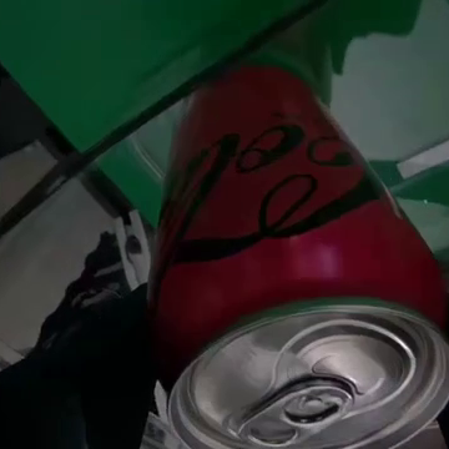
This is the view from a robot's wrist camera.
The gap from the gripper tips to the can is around 1.6 inches.
